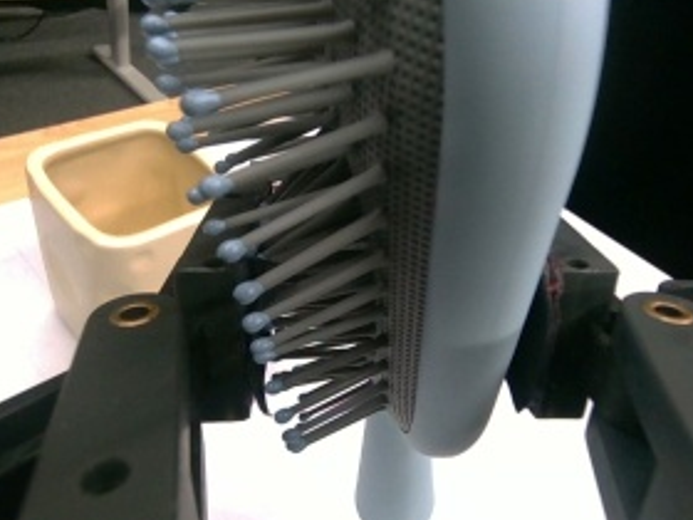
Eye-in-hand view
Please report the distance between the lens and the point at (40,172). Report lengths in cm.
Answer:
about 24.6 cm
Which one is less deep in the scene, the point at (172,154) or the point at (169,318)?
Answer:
the point at (169,318)
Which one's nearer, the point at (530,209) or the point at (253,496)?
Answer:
the point at (530,209)
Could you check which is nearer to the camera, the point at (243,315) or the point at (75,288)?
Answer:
the point at (243,315)
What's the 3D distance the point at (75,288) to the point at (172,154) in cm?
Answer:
about 8.9 cm
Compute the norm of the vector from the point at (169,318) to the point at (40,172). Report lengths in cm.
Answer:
about 20.8 cm
